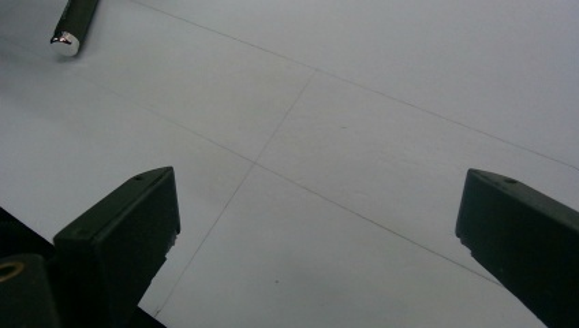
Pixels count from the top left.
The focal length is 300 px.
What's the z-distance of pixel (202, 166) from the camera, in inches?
8.1 in
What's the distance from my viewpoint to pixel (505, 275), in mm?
75 mm
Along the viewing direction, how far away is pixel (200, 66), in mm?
244 mm
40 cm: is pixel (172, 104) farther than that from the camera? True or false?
false
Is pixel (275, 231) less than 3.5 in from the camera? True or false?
false
